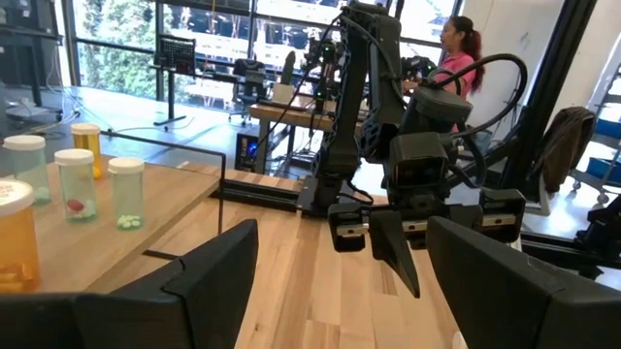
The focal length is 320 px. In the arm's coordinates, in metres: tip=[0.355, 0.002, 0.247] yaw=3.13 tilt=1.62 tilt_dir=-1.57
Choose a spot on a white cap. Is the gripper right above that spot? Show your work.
White cap: pixel (16, 190)
Going straight down, the gripper lands: below the picture
Gap right in the picture ≈ -0.184 m
Gap up in the picture ≈ 0.075 m
Picture right, in the arm's axes = (cos(yaw), sin(yaw)) = (cos(3.13), sin(3.13)) = (-1.000, 0.012)
Picture up, in the arm's axes = (-sin(yaw), cos(yaw)) = (-0.012, -1.000)
Move = gap right × picture right + gap up × picture up = -0.184 × (-1.000, 0.012) + 0.075 × (-0.012, -1.000) = (0.183, -0.077) m
Target = tip + move = (0.355, 0.002) + (0.183, -0.077) = (0.538, -0.075) m
Length of the move = √(0.183² + (-0.077)²) = 0.199 m
Lined up (within 0.02 m)? 0.199 ≥ 0.02, so no
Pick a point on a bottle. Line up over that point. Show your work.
Bottle: pixel (24, 146)
Going straight down, the gripper lands: below the picture
Gap right in the picture ≈ -0.263 m
Gap up in the picture ≈ 0.171 m
Picture right, in the arm's axes = (cos(yaw), sin(yaw)) = (cos(3.13), sin(3.13)) = (-1.000, 0.012)
Picture up, in the arm's axes = (-sin(yaw), cos(yaw)) = (-0.012, -1.000)
Move = gap right × picture right + gap up × picture up = -0.263 × (-1.000, 0.012) + 0.171 × (-0.012, -1.000) = (0.261, -0.174) m
Target = tip + move = (0.355, 0.002) + (0.261, -0.174) = (0.616, -0.172) m
Length of the move = √(0.261² + (-0.174)²) = 0.314 m
Already lined up (within 0.02 m)? 0.314 ≥ 0.02, so no
